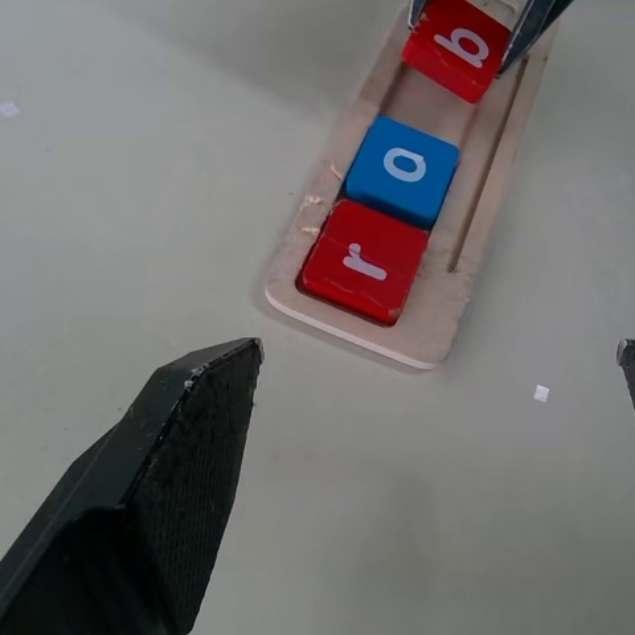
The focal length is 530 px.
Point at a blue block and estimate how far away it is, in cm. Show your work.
Pixel: (401, 172)
Edges: (358, 153), (446, 190)
Span in pixels = √((446 − 358)² + (190 − 153)²) = 95 px
True span ≈ 3.0 cm
Depth = focal length × true span ÷ span in pixels = 530 × 3.0 ÷ 95 = 16.7 cm
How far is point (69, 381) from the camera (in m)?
0.133
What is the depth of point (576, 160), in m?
0.190
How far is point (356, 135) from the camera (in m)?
0.170
